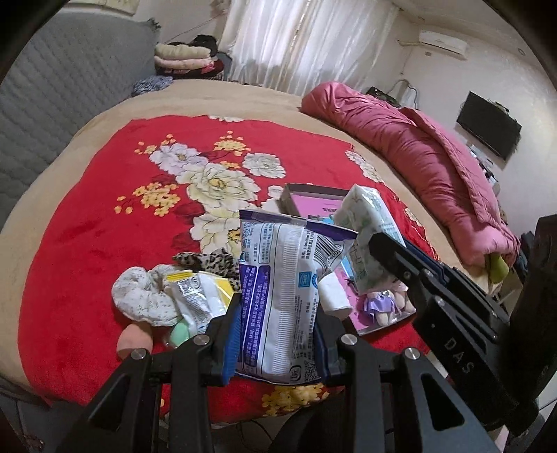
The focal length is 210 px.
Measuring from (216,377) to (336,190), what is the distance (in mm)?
456

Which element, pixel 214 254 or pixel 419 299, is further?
pixel 214 254

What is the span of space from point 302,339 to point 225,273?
180 millimetres

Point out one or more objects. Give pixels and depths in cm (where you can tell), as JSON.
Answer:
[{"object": "red flowered blanket", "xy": [87, 223]}, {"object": "blue-and-white plastic pack", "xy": [282, 300], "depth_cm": 10.1}, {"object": "leopard scrunchie", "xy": [205, 261], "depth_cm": 23.5}, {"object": "tissue pack", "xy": [366, 236], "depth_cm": 14.7}, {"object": "rolled pink quilt", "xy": [418, 153], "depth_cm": 69.3}, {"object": "white scrunchie", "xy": [139, 296], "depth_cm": 18.6}]

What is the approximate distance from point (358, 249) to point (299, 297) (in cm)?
8.0

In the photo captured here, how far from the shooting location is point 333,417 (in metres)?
0.225

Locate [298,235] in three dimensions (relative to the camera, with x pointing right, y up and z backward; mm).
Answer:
(12, 5, -116)

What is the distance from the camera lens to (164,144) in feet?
1.514

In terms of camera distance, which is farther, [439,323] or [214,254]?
[214,254]

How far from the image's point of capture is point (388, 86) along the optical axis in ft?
7.934

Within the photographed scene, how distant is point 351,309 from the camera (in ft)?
0.731

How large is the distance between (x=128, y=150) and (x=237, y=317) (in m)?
0.541

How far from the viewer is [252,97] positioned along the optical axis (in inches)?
41.51

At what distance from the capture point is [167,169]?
40.0 cm

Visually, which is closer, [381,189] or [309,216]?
[309,216]

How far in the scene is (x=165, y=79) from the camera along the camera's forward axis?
1.005m

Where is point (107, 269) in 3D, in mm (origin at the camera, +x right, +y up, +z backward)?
(-225, -34, -219)

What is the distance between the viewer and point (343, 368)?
0.218 feet
